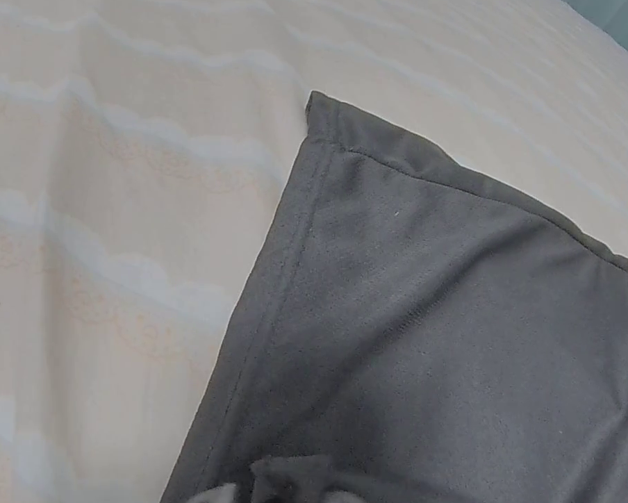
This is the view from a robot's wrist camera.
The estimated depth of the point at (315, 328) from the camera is 13cm.
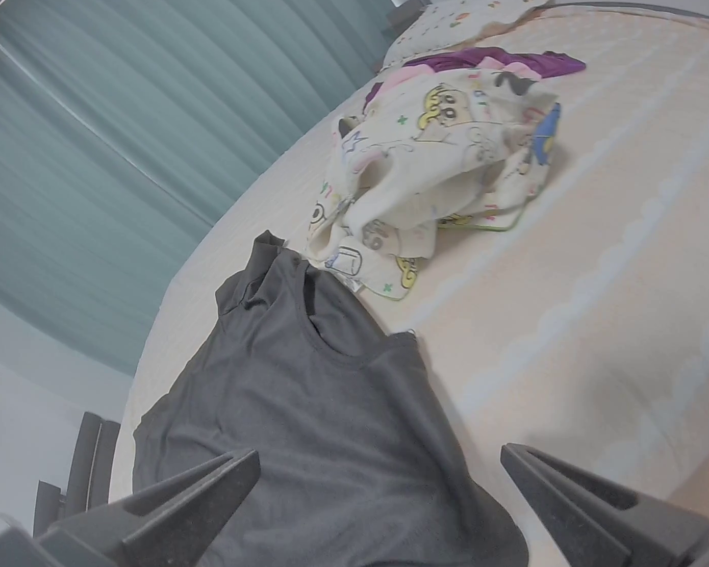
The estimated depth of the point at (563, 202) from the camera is 17cm.
